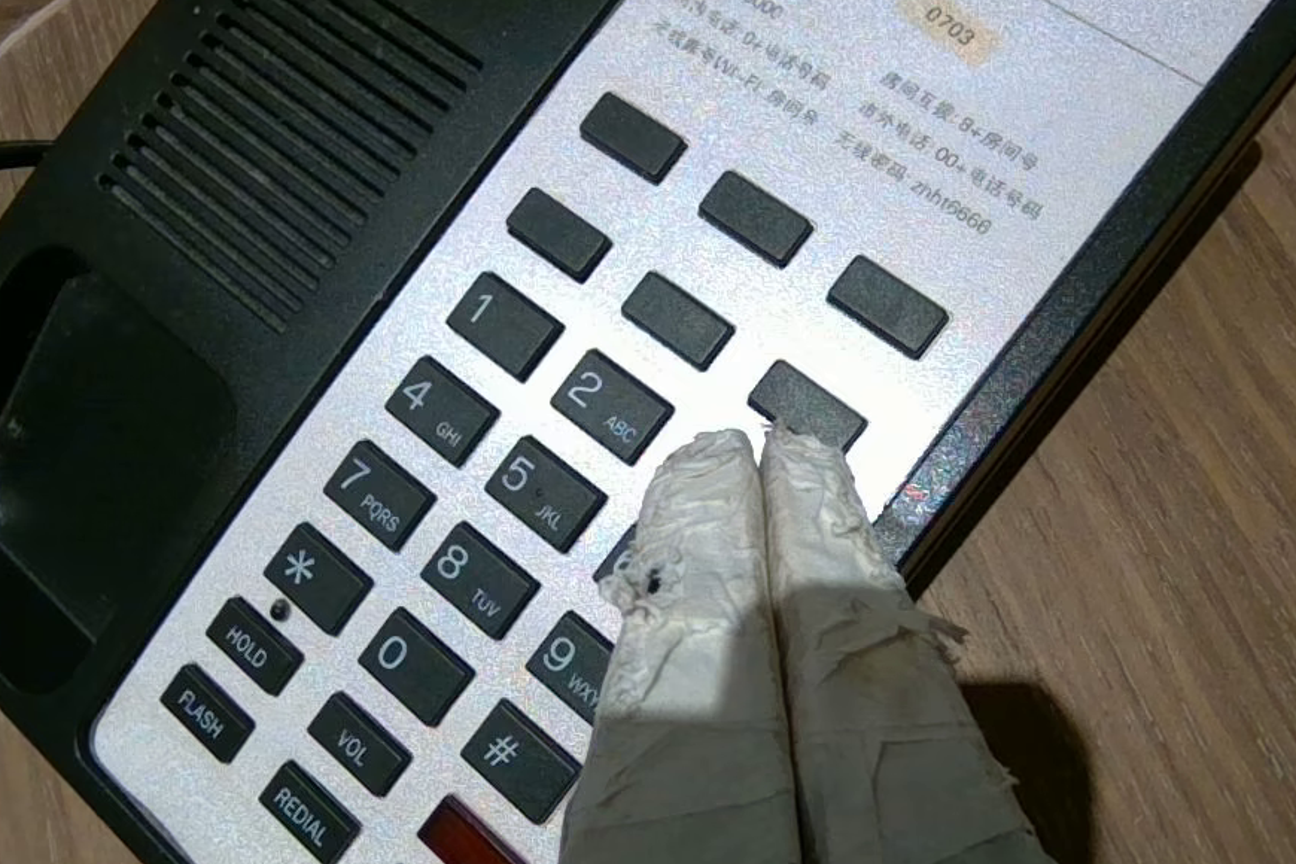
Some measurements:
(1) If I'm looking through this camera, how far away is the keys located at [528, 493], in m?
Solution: 0.136
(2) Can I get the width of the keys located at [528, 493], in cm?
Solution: 1.0
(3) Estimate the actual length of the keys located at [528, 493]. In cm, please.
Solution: 1.5
